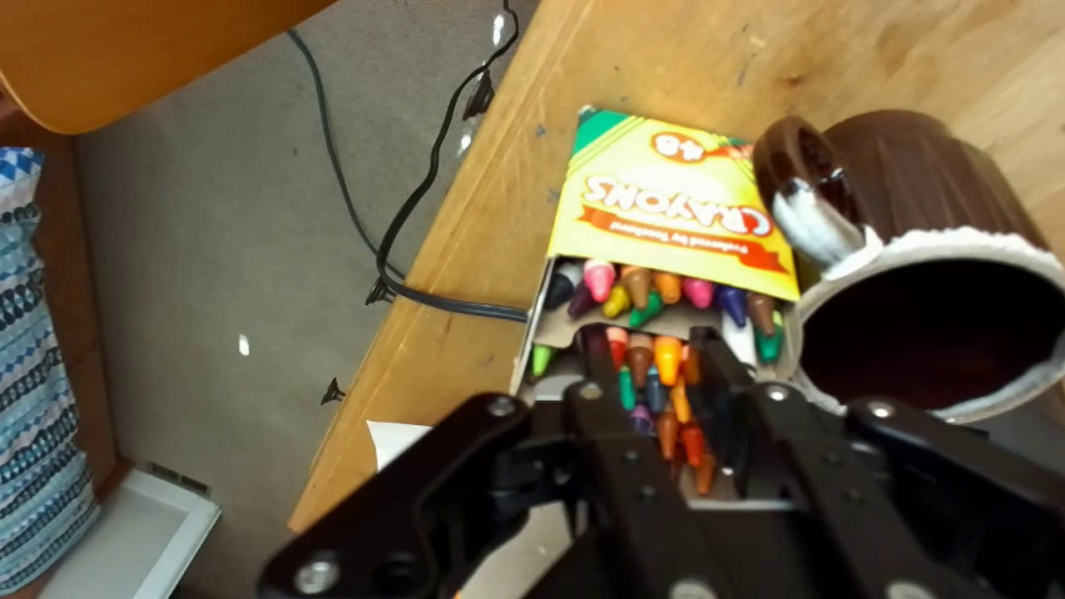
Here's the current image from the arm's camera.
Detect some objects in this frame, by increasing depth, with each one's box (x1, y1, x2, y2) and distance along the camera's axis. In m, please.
1. crayon: [646, 364, 672, 414]; 0.166 m
2. crayon: [755, 311, 784, 364]; 0.166 m
3. crayon: [746, 292, 775, 337]; 0.167 m
4. crayon: [625, 333, 654, 389]; 0.168 m
5. crayon: [715, 284, 746, 327]; 0.168 m
6. crayon: [654, 335, 681, 386]; 0.169 m
7. crayon: [681, 277, 714, 309]; 0.169 m
8. crayon: [653, 271, 682, 304]; 0.170 m
9. crayon: [621, 265, 652, 310]; 0.170 m
10. crayon: [583, 259, 616, 303]; 0.171 m
11. crayon: [630, 290, 664, 328]; 0.172 m
12. crayon: [602, 285, 632, 319]; 0.173 m
13. crayon: [567, 281, 597, 319]; 0.176 m
14. crayon: [544, 262, 582, 309]; 0.180 m
15. brown ceramic mug: [753, 111, 1065, 422]; 0.189 m
16. blue patterned fabric: [0, 147, 98, 596]; 2.000 m

